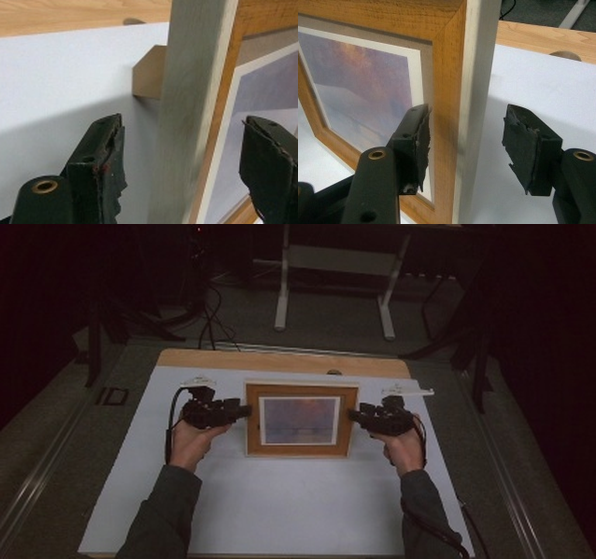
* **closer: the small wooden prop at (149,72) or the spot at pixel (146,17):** the small wooden prop at (149,72)
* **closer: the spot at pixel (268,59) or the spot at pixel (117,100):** the spot at pixel (268,59)
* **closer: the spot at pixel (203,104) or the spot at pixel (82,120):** the spot at pixel (203,104)
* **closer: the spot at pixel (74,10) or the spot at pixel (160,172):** the spot at pixel (160,172)
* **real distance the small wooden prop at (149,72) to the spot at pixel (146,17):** 8 inches
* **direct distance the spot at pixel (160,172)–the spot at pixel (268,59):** 3 inches
